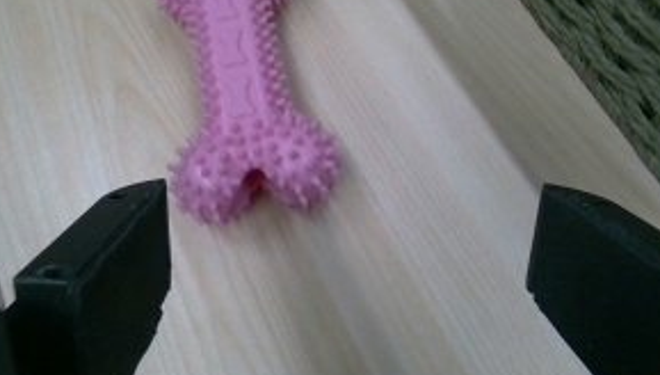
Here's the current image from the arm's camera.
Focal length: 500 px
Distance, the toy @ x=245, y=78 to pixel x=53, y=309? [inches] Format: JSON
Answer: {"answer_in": 4.8}
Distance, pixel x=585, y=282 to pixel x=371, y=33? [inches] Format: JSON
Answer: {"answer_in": 5.9}
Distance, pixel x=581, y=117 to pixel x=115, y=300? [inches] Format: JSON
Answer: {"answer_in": 7.2}
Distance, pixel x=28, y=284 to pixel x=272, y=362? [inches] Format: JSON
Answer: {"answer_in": 4.7}
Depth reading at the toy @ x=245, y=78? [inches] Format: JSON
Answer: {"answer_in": 6.7}
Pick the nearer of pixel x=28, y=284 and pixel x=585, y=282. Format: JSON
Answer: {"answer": "pixel x=28, y=284"}
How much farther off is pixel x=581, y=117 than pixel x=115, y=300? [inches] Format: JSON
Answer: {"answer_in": 4.8}
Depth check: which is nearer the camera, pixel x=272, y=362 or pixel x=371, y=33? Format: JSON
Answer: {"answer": "pixel x=272, y=362"}
